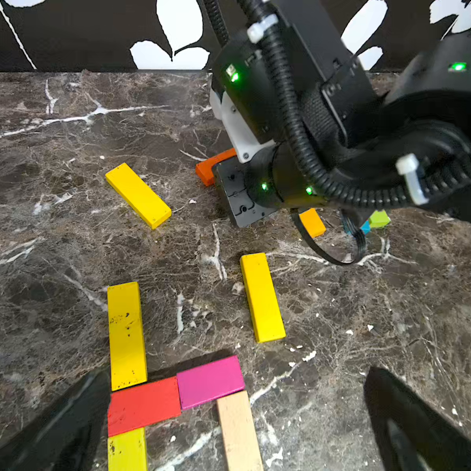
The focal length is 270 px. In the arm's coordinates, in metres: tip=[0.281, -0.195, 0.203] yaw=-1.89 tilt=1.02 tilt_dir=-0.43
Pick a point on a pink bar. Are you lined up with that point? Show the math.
Pink bar: at (211, 381)
Going straight down, the gripper lands at: (199, 392)
Offset right in the image ≈ 0.011 m
Offset up in the image ≈ 0.009 m
Image right, in the arm's axes = (cos(yaw), sin(yaw)) = (cos(-1.89), sin(-1.89)) = (-0.314, -0.949)
Image up, in the arm's axes = (-sin(yaw), cos(yaw)) = (0.949, -0.314)
Move = offset right × image right + offset up × image up = 0.011 × (-0.314, -0.949) + 0.009 × (0.949, -0.314) = (0.005, -0.013) m
New position = tip + move = (0.281, -0.195) + (0.005, -0.013) = (0.286, -0.208) m
Distance to move = √(0.005² + (-0.013)²) = 0.014 m
Lined up (within 0.02 m)? 0.014 < 0.02, so yes
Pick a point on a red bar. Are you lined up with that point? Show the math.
Red bar: at (146, 404)
Going straight down, the gripper lands at: (199, 392)
Offset right in the image ≈ -0.046 m
Offset up in the image ≈ -0.008 m
Image right, in the arm's axes = (cos(yaw), sin(yaw)) = (cos(-1.89), sin(-1.89)) = (-0.314, -0.949)
Image up, in the arm's axes = (-sin(yaw), cos(yaw)) = (0.949, -0.314)
Move = offset right × image right + offset up × image up = -0.046 × (-0.314, -0.949) + (-0.008) × (0.949, -0.314) = (0.007, 0.046) m
New position = tip + move = (0.281, -0.195) + (0.007, 0.046) = (0.288, -0.149) m
Distance to move = √(0.007² + 0.046²) = 0.047 m
Lined up (within 0.02 m)? 0.047 ≥ 0.02, so no
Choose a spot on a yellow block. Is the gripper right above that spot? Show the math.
Yellow block: at (127, 183)
Going straight down, the gripper lands at: (199, 392)
Offset right in the image ≈ -0.103 m
Offset up in the image ≈ 0.212 m
Image right, in the arm's axes = (cos(yaw), sin(yaw)) = (cos(-1.89), sin(-1.89)) = (-0.314, -0.949)
Image up, in the arm's axes = (-sin(yaw), cos(yaw)) = (0.949, -0.314)
Move = offset right × image right + offset up × image up = -0.103 × (-0.314, -0.949) + 0.212 × (0.949, -0.314) = (0.234, 0.031) m
New position = tip + move = (0.281, -0.195) + (0.234, 0.031) = (0.515, -0.164) m
Distance to move = √(0.234² + 0.031²) = 0.236 m
Lined up (within 0.02 m)? 0.236 ≥ 0.02, so no
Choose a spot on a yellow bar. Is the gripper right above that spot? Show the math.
Yellow bar: at (125, 311)
Going straight down, the gripper lands at: (199, 392)
Offset right in the image ≈ -0.077 m
Offset up in the image ≈ 0.065 m
Image right, in the arm's axes = (cos(yaw), sin(yaw)) = (cos(-1.89), sin(-1.89)) = (-0.314, -0.949)
Image up, in the arm's axes = (-sin(yaw), cos(yaw)) = (0.949, -0.314)
Move = offset right × image right + offset up × image up = -0.077 × (-0.314, -0.949) + 0.065 × (0.949, -0.314) = (0.086, 0.053) m
New position = tip + move = (0.281, -0.195) + (0.086, 0.053) = (0.367, -0.142) m
Distance to move = √(0.086² + 0.053²) = 0.101 m
Lined up (within 0.02 m)? 0.101 ≥ 0.02, so no
